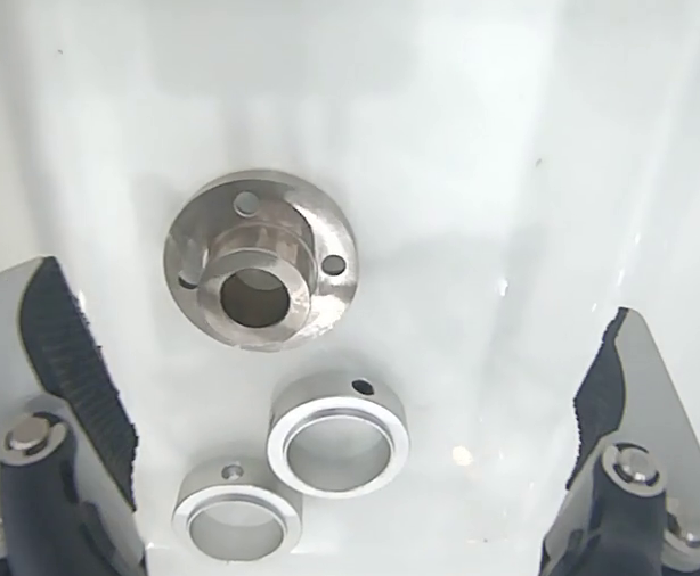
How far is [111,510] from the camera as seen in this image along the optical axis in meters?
0.08

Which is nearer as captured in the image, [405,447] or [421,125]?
[421,125]

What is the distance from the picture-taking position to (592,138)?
0.500 feet

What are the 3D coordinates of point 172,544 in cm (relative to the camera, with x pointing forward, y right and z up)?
(22.5, -7.5, -10.9)

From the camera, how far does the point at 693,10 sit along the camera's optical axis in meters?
0.14

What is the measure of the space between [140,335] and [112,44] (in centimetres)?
8.8

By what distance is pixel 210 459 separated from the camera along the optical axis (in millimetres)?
204

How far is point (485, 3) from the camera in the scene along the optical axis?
0.13 metres

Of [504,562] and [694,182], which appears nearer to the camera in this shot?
[694,182]

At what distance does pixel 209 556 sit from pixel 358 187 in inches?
6.05

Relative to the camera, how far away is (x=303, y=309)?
0.14 meters

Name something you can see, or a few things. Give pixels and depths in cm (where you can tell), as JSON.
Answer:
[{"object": "clear plastic tray", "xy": [652, 19]}, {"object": "steel flanged hub", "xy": [261, 272], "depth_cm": 14.7}]

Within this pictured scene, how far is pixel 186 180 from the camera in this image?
0.15m

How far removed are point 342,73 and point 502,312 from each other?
0.297 feet

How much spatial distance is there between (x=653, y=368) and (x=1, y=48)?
16.9cm

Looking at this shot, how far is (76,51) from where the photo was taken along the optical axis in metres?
0.13

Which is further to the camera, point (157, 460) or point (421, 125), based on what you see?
point (157, 460)

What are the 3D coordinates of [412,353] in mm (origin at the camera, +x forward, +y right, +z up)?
(185, 21, -22)
